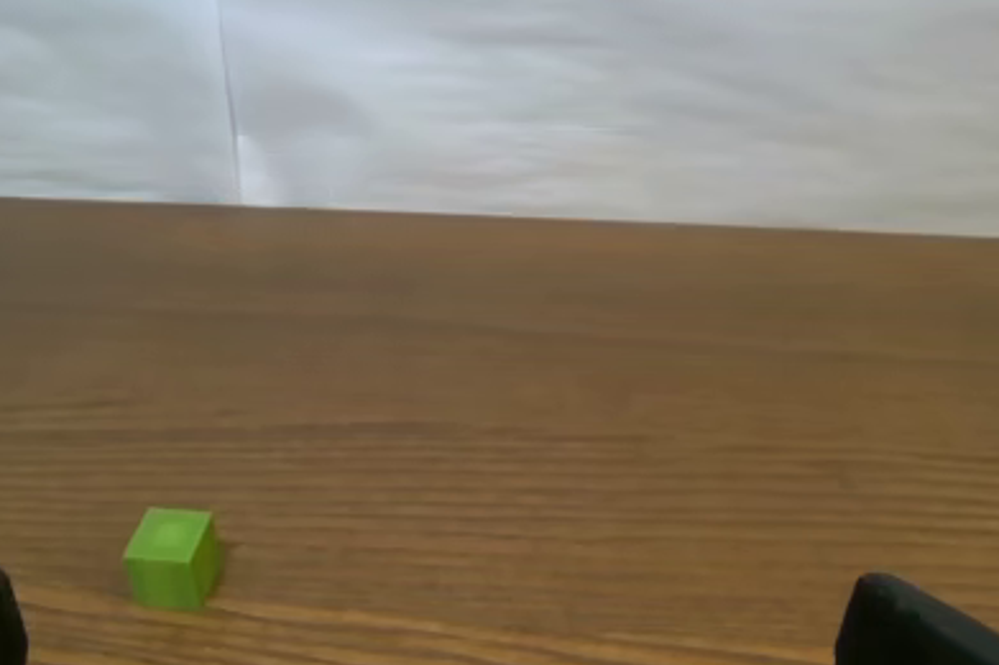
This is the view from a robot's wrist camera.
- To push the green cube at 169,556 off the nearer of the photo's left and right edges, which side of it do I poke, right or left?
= right
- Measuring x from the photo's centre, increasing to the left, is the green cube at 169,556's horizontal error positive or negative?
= positive
